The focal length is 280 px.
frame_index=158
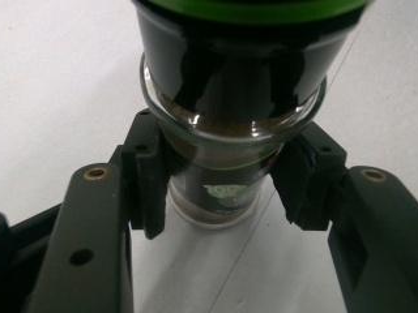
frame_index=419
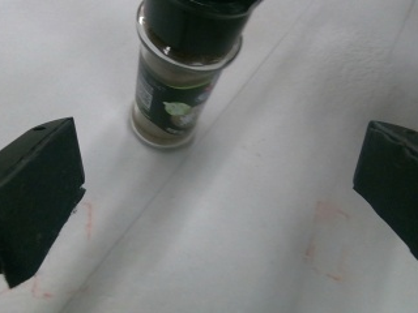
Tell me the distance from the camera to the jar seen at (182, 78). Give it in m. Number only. 0.112
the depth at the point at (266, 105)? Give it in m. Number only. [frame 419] 0.209
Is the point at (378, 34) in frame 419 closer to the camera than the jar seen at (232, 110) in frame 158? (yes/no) no
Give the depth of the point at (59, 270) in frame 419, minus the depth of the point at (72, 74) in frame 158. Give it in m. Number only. -0.033
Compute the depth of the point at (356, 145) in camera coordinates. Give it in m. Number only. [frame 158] 0.148
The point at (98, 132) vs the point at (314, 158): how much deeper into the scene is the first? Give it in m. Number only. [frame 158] 0.082
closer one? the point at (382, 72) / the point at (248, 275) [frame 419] point at (248, 275)
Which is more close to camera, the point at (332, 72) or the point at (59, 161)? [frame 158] point at (59, 161)
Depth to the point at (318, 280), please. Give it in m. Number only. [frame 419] 0.165
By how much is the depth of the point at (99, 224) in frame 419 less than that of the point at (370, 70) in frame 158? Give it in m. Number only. 0.030
